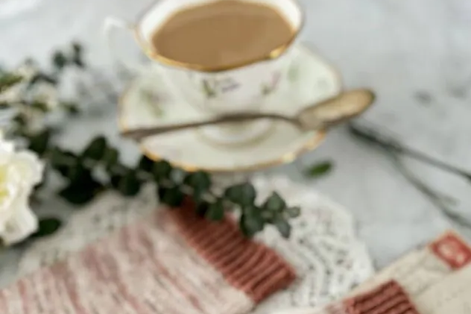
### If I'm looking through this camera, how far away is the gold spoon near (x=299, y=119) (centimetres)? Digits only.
62.2

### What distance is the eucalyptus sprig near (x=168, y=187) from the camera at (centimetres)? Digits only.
59.7

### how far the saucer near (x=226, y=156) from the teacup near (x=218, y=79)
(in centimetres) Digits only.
4.9

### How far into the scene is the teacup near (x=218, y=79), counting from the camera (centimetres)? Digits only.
59.3

